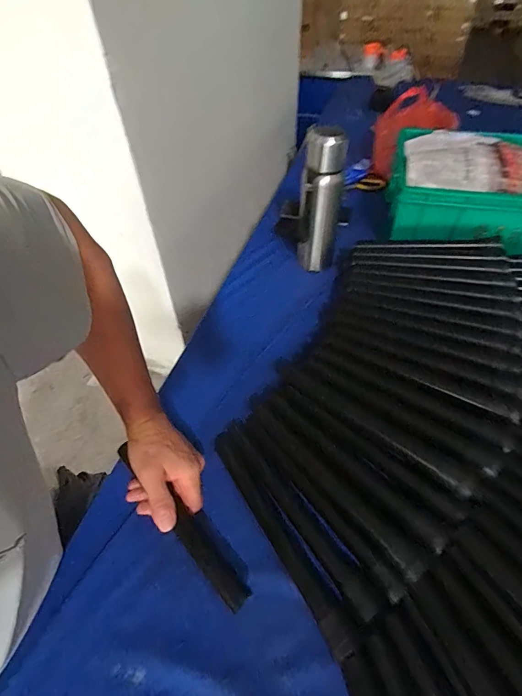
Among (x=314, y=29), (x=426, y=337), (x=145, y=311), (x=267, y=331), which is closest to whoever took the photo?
(x=426, y=337)

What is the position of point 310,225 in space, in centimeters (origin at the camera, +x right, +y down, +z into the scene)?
(9.1, -22.5, 66.5)

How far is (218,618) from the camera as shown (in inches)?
14.41

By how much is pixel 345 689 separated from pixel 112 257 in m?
0.979

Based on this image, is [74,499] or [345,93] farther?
[345,93]

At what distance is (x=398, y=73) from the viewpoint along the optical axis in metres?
1.461

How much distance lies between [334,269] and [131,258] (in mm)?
582

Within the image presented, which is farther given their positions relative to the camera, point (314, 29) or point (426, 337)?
point (314, 29)

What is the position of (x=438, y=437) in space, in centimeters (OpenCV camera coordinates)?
(20.3, 10.2, 41.4)

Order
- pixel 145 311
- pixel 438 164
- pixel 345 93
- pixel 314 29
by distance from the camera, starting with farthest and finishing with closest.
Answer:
pixel 314 29
pixel 345 93
pixel 145 311
pixel 438 164

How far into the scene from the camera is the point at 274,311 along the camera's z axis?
0.664 metres

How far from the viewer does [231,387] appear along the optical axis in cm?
54.6

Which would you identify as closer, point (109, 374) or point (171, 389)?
point (109, 374)

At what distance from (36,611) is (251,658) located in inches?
8.35

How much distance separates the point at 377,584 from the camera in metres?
0.357

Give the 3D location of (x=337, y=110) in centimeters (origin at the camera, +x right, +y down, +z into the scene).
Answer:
(33.8, -104.6, 159.4)

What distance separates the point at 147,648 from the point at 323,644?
17.1 centimetres

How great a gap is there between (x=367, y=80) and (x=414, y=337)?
1.576m

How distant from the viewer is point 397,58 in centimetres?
155.6

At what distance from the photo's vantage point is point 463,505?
363 mm

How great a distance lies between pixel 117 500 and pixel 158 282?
0.755 meters

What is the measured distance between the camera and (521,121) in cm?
121.2

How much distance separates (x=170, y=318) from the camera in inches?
45.18
